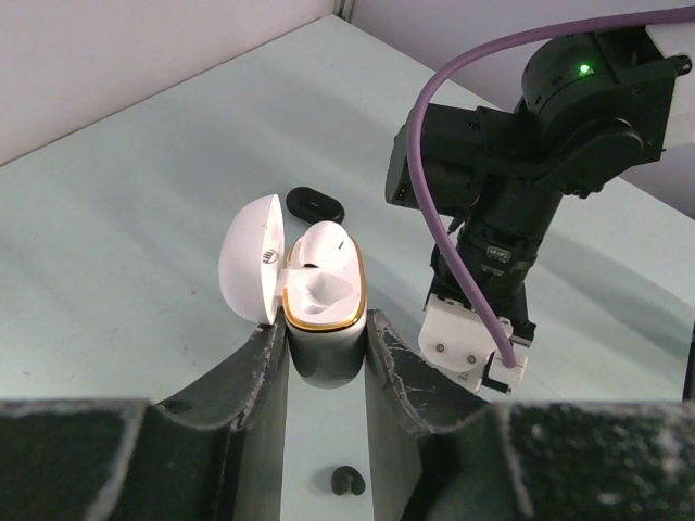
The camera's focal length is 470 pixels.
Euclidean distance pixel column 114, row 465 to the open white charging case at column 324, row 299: 9cm
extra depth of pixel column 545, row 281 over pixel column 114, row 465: 52cm
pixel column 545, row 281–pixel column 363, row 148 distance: 28cm
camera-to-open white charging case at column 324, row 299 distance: 13cm
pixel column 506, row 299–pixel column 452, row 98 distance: 51cm
